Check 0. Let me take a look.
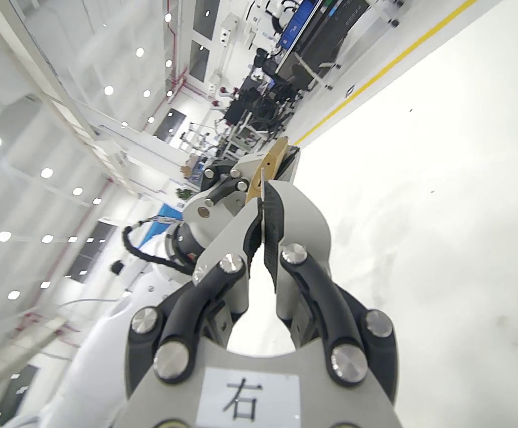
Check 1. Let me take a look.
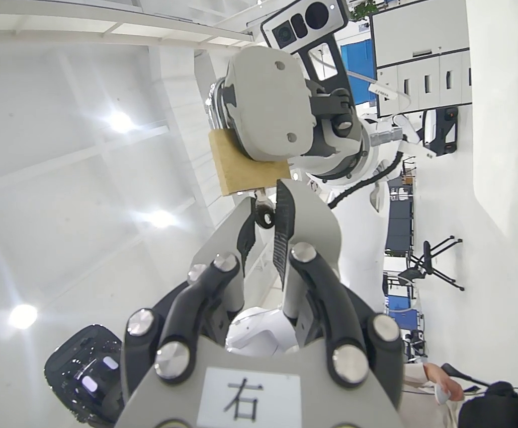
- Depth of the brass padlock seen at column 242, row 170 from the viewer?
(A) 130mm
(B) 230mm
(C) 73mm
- A
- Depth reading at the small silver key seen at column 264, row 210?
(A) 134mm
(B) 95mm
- A
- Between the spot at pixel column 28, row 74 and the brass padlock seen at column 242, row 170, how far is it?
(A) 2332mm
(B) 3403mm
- B
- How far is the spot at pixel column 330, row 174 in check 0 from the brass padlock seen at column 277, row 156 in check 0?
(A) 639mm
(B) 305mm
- B
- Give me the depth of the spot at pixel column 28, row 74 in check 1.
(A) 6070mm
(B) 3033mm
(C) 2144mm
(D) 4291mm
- C
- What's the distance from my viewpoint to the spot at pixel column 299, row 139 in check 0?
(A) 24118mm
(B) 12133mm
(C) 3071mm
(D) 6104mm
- C
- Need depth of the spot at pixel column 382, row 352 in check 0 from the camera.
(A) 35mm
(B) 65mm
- B
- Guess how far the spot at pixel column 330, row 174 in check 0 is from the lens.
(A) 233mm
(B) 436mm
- B
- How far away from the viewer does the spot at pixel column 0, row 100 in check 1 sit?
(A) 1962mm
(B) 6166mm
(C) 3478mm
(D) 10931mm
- A
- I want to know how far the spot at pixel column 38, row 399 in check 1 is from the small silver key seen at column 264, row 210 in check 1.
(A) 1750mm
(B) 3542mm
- B
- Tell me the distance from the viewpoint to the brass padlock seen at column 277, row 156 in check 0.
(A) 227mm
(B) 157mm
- B
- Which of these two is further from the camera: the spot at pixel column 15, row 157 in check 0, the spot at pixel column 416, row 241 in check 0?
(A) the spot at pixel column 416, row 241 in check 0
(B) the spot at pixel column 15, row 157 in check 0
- B
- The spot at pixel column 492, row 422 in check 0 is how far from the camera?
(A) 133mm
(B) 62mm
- A
